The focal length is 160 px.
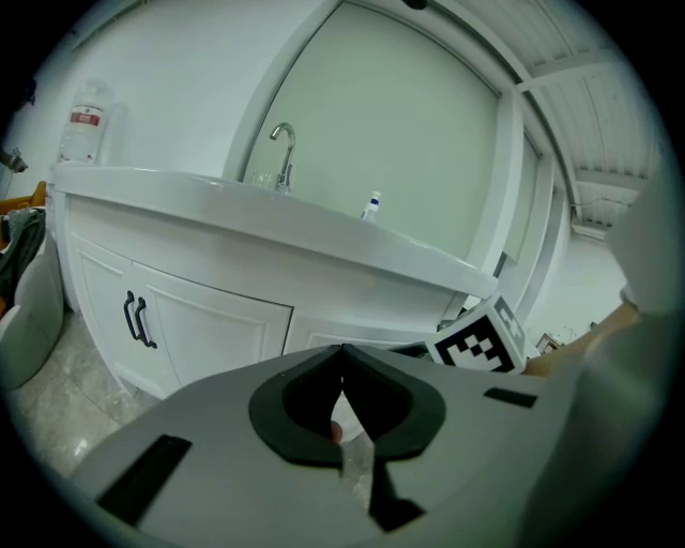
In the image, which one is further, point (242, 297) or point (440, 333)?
point (242, 297)

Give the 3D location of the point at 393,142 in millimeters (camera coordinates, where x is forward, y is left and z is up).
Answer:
(681, -275, 668)

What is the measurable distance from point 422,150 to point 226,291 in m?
1.068

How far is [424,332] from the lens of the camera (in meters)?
0.285

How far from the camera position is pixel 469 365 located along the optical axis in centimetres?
10.2

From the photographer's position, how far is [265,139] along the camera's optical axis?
1.900ft

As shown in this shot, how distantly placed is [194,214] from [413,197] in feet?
3.098

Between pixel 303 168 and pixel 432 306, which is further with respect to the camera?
pixel 303 168

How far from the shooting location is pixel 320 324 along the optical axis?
232 millimetres

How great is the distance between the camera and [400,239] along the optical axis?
0.575 ft

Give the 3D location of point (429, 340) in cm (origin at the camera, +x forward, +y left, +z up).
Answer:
(13.2, -8.3, -6.4)

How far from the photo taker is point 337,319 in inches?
9.31

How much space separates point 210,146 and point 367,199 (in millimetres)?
737

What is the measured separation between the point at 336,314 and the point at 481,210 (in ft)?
4.378

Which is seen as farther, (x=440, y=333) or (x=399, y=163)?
(x=399, y=163)

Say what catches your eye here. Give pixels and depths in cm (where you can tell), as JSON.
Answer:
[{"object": "cabinet door handles", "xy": [140, 318]}, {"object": "faucet", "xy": [286, 176], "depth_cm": 46.7}]

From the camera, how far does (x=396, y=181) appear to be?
2.481ft

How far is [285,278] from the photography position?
20.5 centimetres
